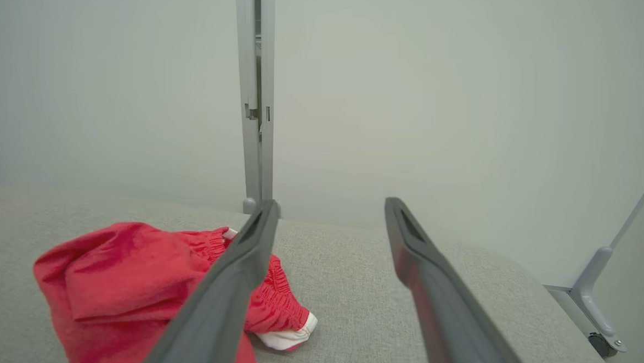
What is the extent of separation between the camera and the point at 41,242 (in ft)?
1.137

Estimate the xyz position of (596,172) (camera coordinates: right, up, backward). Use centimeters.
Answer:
(65.9, 2.2, -63.0)

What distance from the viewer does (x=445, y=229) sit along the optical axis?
0.738m

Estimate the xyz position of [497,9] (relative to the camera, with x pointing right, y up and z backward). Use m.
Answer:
(0.347, 0.340, -0.529)

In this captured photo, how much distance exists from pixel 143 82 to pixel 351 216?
25.10 inches

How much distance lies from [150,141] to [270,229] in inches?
31.20

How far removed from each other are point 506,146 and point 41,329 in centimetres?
83.3

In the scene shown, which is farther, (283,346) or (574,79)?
(574,79)

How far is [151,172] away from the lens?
2.539 feet

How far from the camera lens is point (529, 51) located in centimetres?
55.1

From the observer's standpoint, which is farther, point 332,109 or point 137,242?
point 332,109

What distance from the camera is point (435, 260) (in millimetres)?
78

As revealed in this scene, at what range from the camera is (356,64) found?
0.600m

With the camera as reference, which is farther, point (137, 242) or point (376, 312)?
point (376, 312)

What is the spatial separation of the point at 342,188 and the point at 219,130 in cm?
35.4

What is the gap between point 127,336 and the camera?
7.71 inches

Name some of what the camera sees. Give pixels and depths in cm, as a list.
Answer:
- red garment (124,274): 18.9 cm

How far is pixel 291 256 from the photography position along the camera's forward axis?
37.3cm
